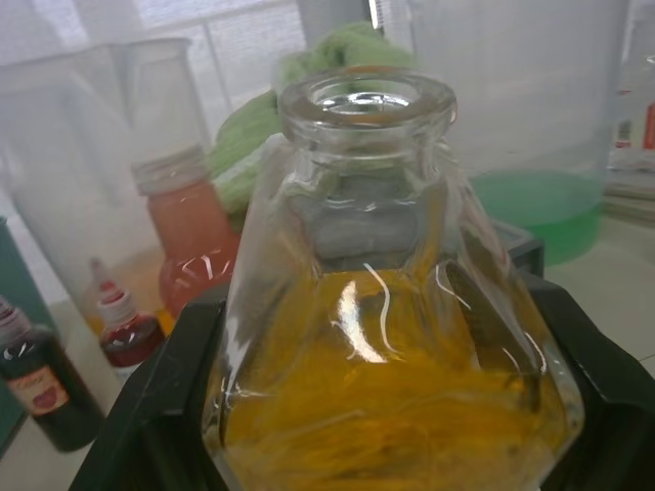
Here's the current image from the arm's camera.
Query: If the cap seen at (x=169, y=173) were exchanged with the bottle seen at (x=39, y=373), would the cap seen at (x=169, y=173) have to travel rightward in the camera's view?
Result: no
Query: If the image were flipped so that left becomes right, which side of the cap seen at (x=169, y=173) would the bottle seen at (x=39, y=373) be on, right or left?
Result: right
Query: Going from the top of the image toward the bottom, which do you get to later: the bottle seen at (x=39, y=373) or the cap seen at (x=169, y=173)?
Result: the bottle
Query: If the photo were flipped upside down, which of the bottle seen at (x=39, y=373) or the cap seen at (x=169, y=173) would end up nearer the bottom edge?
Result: the cap
